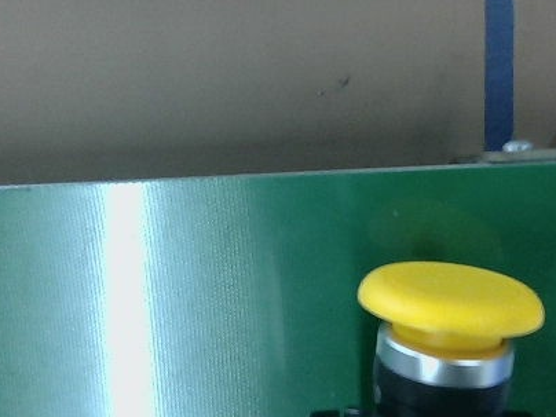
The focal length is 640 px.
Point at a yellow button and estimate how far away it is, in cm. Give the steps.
Pixel: (447, 310)
Endpoints: (360, 302), (542, 319)
Size in pixels = √((542 − 360)² + (319 − 302)²) = 183 px
Physical size ≈ 4.2 cm
Depth = focal length × physical size / size in pixels = 640 × 4.2 / 183 = 14.7 cm
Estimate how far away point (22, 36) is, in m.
0.238
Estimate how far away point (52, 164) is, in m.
0.243
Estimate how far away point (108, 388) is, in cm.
17.6
